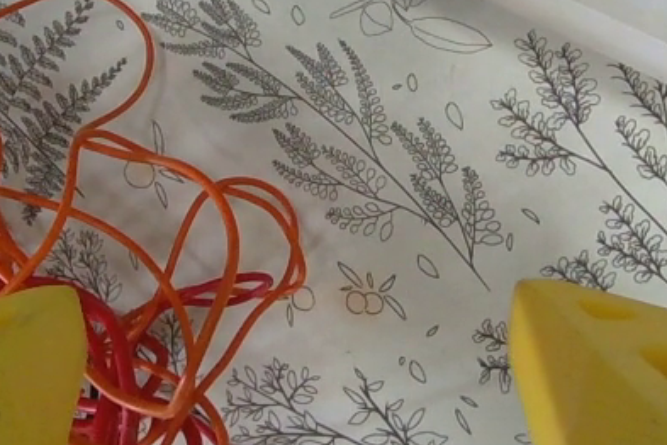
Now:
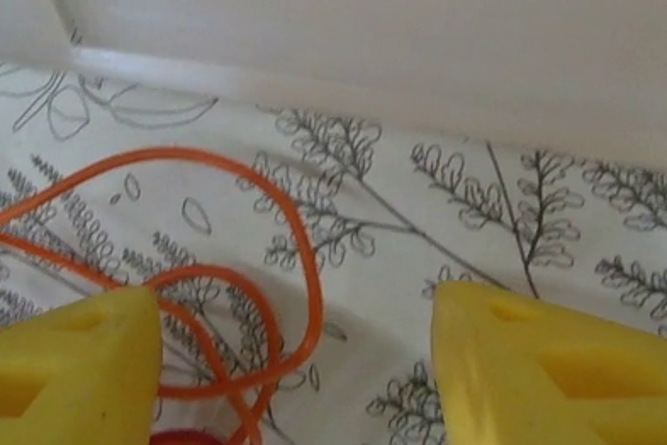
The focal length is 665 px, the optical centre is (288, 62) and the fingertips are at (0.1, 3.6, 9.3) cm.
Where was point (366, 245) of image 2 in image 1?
[569, 168]
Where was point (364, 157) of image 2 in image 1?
[583, 112]
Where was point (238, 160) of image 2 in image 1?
[495, 88]
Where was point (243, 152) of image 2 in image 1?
[500, 84]
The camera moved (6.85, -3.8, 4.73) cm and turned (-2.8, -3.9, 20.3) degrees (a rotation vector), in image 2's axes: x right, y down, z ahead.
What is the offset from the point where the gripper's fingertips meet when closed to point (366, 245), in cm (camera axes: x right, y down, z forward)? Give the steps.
Same point in image 1: (569, 168)
Lens distortion: small
Corrected for the turn = (569, 168) rotated by (2.8, 3.9, -20.3) degrees = (637, 24)
Parallax in x = 637 - 366 = 271 px
Pixels from centre = 637 - 288 = 349 px
Depth = (focal length × move right - pixels from centre × move ahead) / parallax = (665 × 6.85 - 349 × 4.73) / 271 = (4555.25 - 1650.77) / 271 = 2904.48 / 271 = 10.7 cm
Right of the camera = (x - centre x) × depth / focal length = (366 - 288) × 10.7 / 665 = 1.3 cm
Down from the camera = (y - centre y) × depth / focal length = (245 - 62) × 10.7 / 665 = 2.9 cm
Offset = (right, down, depth) - fingertips = (1.3, 2.9, 10.7) - (0.1, 3.6, 9.3) = (1.2, -0.7, 1.4) cm
Would the fingertips close on that exact spot? maybe
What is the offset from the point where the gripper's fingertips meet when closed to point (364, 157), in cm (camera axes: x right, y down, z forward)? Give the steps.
Same point in image 1: (583, 112)
Lens distortion: small
Corrected for the turn = (583, 112) rotated by (2.8, 3.9, -20.3) degrees = (632, -36)
Parallax in x = 632 - 364 = 268 px
Pixels from centre = 632 - 288 = 344 px
Depth = (focal length × move right - pixels from centre × move ahead) / parallax = (665 × 6.85 - 344 × 4.73) / 268 = (4555.25 - 1627.12) / 268 = 2928.13 / 268 = 10.9 cm
Right of the camera = (x - centre x) × depth / focal length = (364 - 288) × 10.9 / 665 = 1.2 cm
Down from the camera = (y - centre y) × depth / focal length = (157 - 62) × 10.9 / 665 = 1.6 cm
Offset = (right, down, depth) - fingertips = (1.2, 1.6, 10.9) - (0.1, 3.6, 9.3) = (1.1, -2.0, 1.6) cm
Would the fingertips close on that exact spot? no
